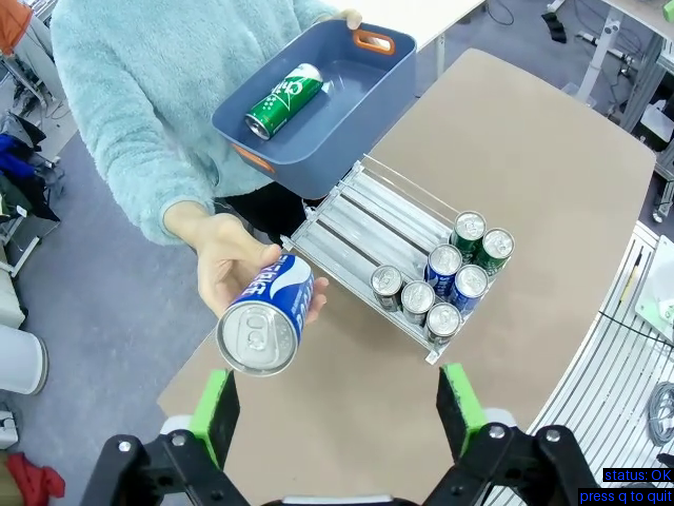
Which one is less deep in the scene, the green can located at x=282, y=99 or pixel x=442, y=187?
The green can located at x=282, y=99 is closer.

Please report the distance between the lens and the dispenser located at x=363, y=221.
Around 76.3 cm.

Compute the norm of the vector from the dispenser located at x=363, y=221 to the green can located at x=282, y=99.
It's about 31.3 cm.

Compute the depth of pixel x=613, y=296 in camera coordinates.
I'd say 74.0 cm.

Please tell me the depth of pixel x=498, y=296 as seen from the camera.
Looks like 66.7 cm.

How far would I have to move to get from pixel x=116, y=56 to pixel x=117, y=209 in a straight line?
Just about 190.6 cm.

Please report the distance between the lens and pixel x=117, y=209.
206.2 cm.

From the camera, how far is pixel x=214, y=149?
Depth: 63.6 cm.

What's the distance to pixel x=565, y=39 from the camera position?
The camera is 202.0 cm from pixel x=565, y=39.

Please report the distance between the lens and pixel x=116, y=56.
That's 45.5 cm.

